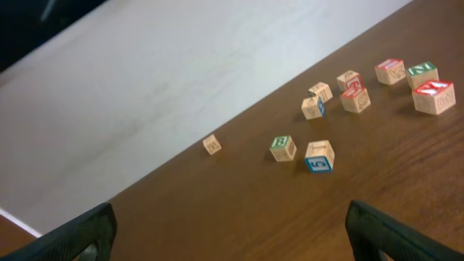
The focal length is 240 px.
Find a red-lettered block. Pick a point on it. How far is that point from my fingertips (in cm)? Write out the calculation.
Where the fingertips would meet: at (230, 214), depth ≈ 9.5 cm
Red-lettered block: at (433, 97), depth ≈ 29.3 cm
Ahead = object depth - fingertip depth = 29.3 - 9.5 = 19.8 cm
Right of the fingertips ≈ 25.5 cm
Down from the fingertips ≈ -7.6 cm
Straight-line distance = √(ahead² + right² + down²) = √(19.8² + 25.5² + (-7.6)²) = 33.2 cm
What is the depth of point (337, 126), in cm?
39.2
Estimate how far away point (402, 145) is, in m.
0.297
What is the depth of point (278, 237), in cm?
28.7
